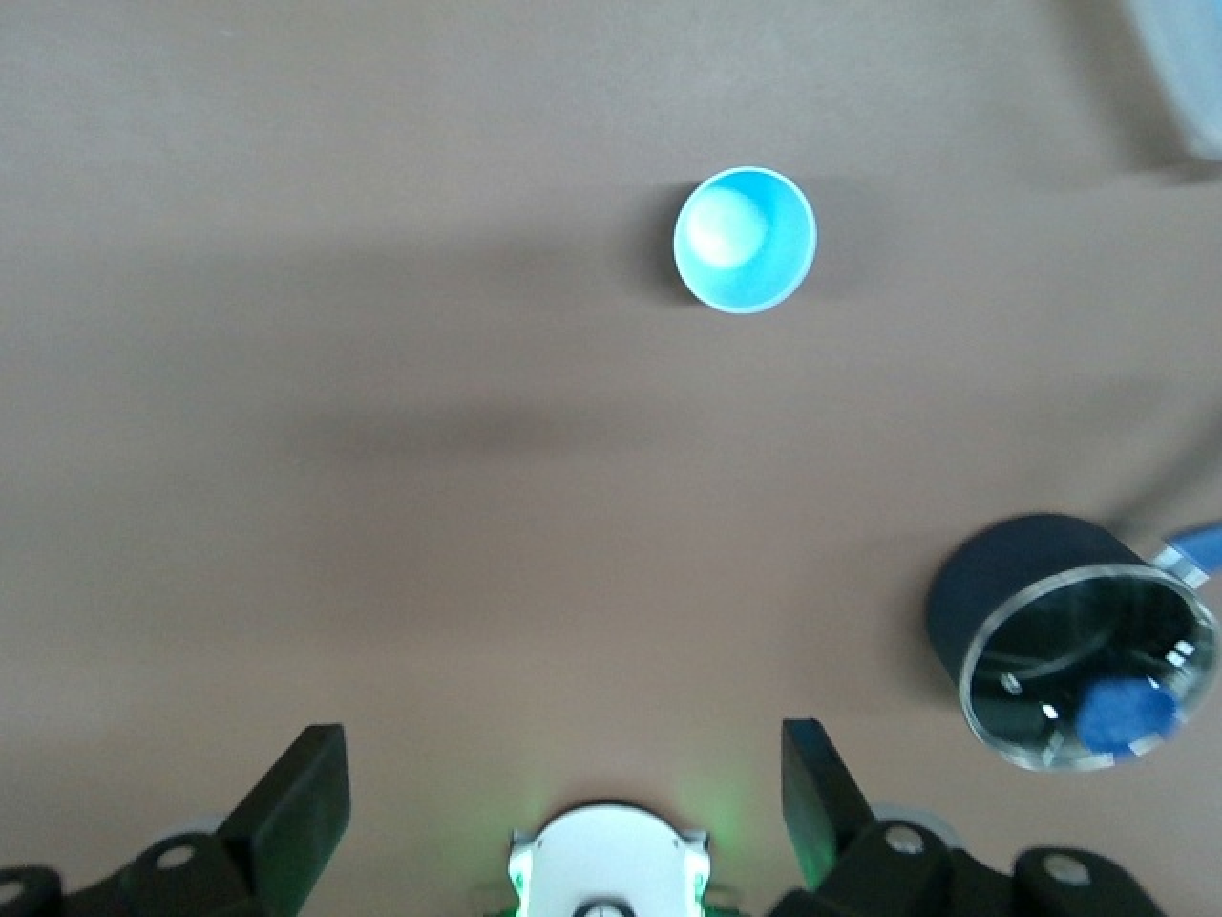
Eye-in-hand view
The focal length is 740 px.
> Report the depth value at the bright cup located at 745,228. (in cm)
45.5
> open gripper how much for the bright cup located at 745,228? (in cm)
8.3
